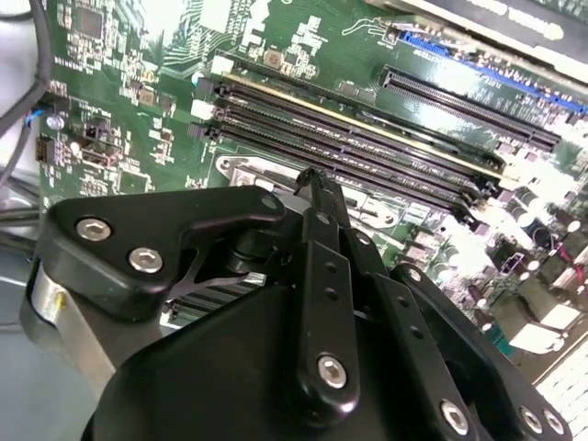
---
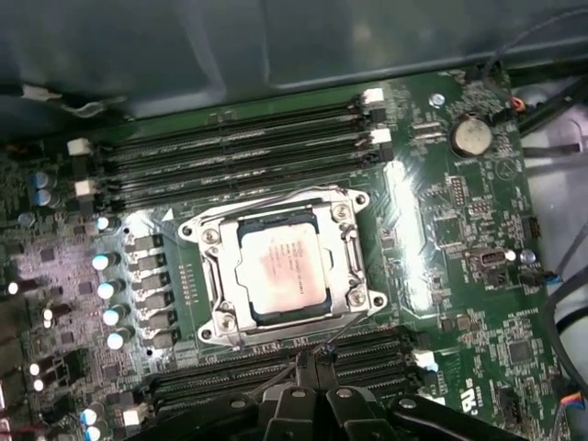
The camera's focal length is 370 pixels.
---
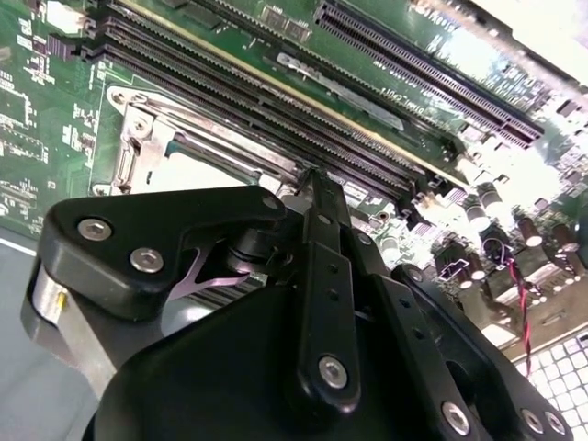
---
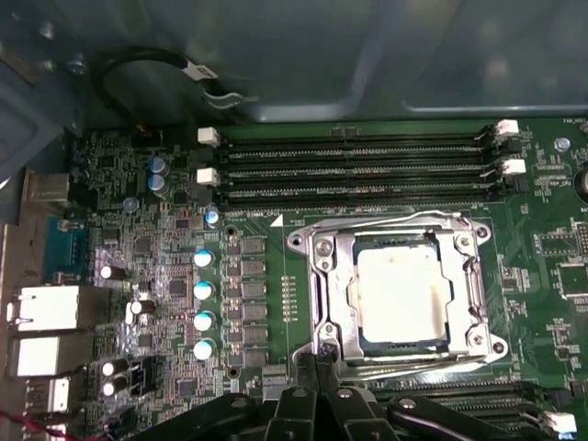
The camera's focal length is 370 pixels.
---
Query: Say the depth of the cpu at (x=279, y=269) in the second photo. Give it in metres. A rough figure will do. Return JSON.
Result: {"result_m": 0.19}
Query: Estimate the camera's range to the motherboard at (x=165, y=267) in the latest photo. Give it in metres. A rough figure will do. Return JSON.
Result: {"result_m": 0.18}
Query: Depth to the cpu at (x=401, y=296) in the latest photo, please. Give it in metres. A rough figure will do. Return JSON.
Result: {"result_m": 0.17}
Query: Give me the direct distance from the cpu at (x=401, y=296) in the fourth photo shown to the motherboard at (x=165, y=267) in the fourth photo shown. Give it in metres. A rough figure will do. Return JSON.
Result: {"result_m": 0.11}
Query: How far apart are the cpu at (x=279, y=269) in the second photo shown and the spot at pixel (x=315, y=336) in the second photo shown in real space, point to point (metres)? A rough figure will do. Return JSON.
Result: {"result_m": 0.04}
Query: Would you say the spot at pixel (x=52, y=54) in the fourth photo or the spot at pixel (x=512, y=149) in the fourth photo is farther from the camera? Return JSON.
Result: {"result": "spot at pixel (x=512, y=149) in the fourth photo"}
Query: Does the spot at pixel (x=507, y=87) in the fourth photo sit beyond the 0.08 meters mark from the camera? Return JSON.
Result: {"result": true}
